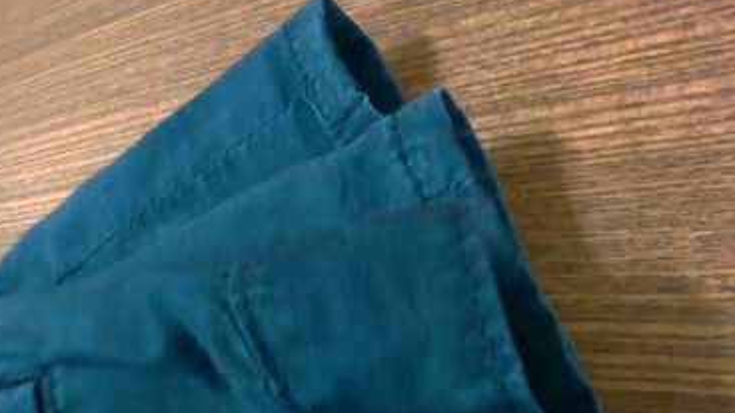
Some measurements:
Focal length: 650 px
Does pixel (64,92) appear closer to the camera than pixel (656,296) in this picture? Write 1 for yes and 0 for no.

0

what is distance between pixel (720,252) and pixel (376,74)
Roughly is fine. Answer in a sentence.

The distance from pixel (720,252) to pixel (376,74) is 0.08 m.

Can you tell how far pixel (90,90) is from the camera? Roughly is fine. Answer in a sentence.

Pixel (90,90) sits 0.22 m from the camera.

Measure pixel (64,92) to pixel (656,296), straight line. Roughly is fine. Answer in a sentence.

Between pixel (64,92) and pixel (656,296), the distance is 0.20 m.

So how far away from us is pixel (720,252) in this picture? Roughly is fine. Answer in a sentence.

The distance from the camera to pixel (720,252) is 0.10 m.

